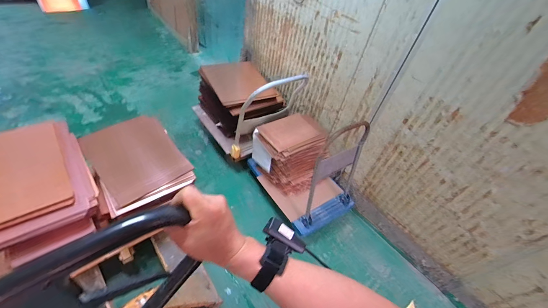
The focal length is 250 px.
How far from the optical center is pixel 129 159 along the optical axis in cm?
121.6

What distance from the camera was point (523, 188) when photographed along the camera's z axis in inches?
42.57

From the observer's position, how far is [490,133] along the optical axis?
1102 millimetres

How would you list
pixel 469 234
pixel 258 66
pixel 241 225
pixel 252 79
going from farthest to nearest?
pixel 258 66, pixel 252 79, pixel 241 225, pixel 469 234

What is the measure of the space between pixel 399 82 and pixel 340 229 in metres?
1.06

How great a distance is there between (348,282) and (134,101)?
8.606ft

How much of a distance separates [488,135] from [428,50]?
46.8cm

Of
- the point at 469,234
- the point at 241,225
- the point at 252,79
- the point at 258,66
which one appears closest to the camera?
the point at 469,234

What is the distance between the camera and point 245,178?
1.94 meters

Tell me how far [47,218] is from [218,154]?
3.989 ft

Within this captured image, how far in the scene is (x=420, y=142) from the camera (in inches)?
53.60

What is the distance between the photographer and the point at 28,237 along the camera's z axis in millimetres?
894

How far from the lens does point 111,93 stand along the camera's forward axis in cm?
244.9

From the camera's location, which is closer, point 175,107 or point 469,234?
point 469,234

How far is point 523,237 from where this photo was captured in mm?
1143

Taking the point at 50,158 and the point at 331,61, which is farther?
the point at 331,61

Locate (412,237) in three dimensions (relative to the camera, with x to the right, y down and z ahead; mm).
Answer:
(910, 550, 1625)

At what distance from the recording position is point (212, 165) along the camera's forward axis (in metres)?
1.98

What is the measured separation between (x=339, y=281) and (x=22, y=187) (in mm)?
1324

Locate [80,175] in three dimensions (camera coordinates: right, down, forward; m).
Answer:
(-0.851, 0.095, 1.085)

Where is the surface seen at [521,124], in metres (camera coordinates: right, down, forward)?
(1.050, -0.127, 1.048)

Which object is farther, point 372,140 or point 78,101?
point 78,101

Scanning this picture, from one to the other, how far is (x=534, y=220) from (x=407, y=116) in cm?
71.0
